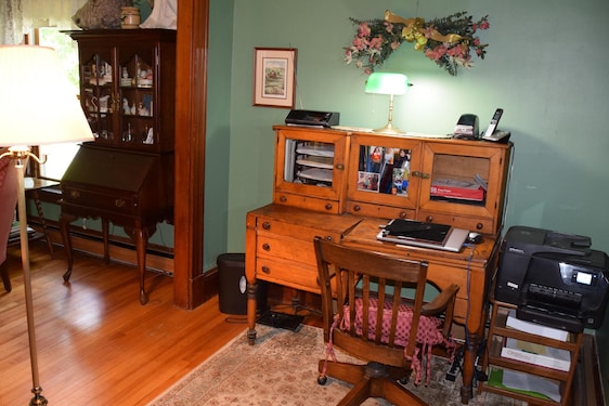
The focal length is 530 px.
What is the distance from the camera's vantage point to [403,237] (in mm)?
2551

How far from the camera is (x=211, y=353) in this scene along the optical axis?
2957 millimetres

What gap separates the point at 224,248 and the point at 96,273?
1.08m

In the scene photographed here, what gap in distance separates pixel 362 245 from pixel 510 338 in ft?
2.87

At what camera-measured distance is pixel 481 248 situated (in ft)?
8.23

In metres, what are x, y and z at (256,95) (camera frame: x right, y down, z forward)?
(-0.32, -0.72, 3.52)

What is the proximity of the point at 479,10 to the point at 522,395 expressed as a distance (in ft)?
6.62

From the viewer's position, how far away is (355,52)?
123 inches

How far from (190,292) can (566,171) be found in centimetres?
239

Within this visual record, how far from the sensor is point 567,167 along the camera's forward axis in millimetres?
2843

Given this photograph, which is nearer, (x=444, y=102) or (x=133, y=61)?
(x=444, y=102)

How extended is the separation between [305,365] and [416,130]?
4.94ft

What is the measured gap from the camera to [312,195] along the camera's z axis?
120 inches

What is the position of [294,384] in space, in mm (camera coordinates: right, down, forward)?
(-53, 930, 2679)

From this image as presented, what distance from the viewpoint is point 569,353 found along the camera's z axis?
2.60 m

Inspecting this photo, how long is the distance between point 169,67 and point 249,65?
545 mm

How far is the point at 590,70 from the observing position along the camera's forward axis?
2.73 meters

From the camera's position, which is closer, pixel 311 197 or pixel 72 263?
pixel 311 197

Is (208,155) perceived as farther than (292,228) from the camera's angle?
Yes

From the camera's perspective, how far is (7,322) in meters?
3.20

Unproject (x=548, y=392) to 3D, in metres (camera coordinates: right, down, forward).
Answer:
(1.20, 0.93, 2.60)
